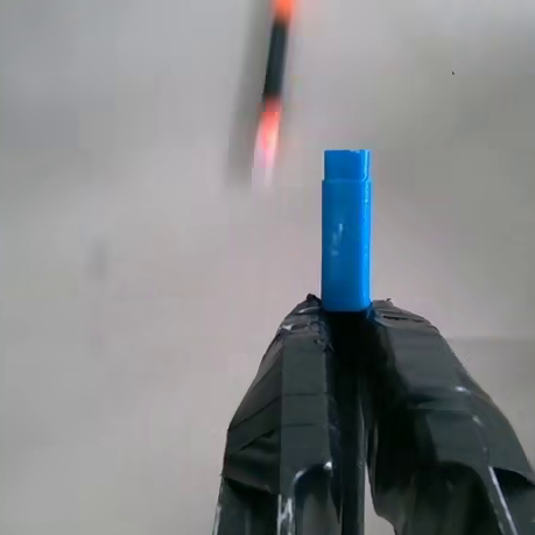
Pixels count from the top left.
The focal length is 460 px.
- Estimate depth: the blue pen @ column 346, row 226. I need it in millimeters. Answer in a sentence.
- In this image, the depth of the blue pen @ column 346, row 226 is roughly 91 mm.
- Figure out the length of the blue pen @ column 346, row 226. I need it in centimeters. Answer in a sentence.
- The maximum extent of the blue pen @ column 346, row 226 is roughly 3.2 cm.
